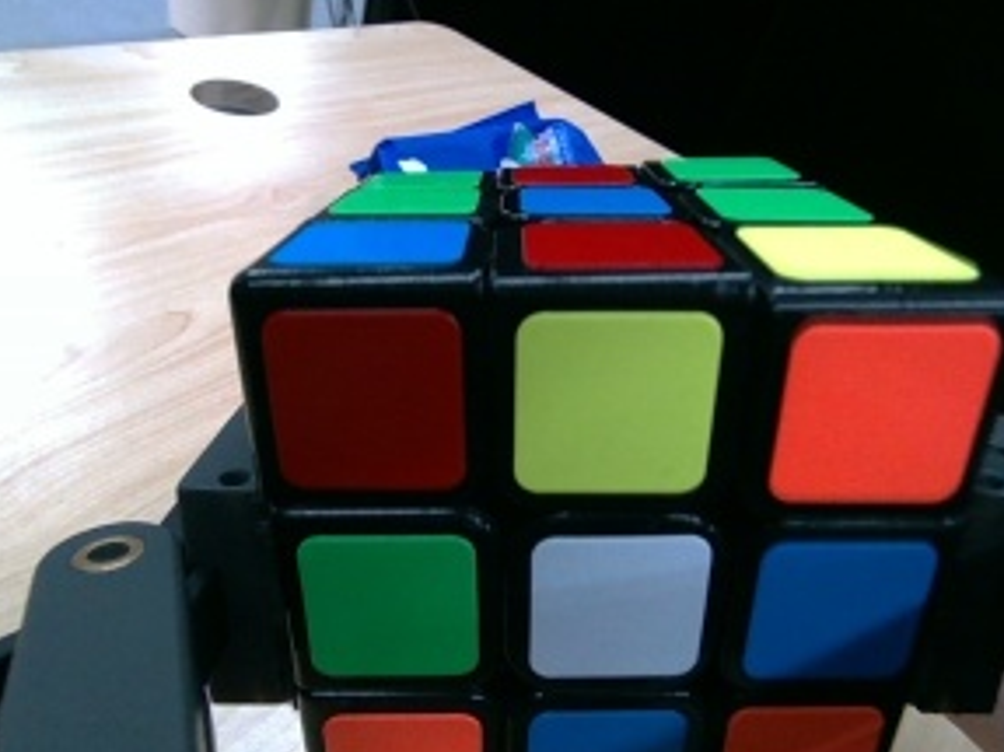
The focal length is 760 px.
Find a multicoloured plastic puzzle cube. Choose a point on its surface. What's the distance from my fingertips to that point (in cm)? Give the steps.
Where the fingertips would meet: at (560, 408), depth ≈ 11.2 cm
Multicoloured plastic puzzle cube: at (624, 376), depth ≈ 6.1 cm
Ahead = object depth − fingertip depth = 6.1 − 11.2 = -5.1 cm
Right of the fingertips ≈ 0.1 cm
Down from the fingertips ≈ -0.3 cm
Straight-line distance = √(ahead² + right² + down²) = √((-5.1)² + 0.1² + (-0.3)²) = 5.1 cm
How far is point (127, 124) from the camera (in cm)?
38.7
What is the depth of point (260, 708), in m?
0.189
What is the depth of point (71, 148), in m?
0.358
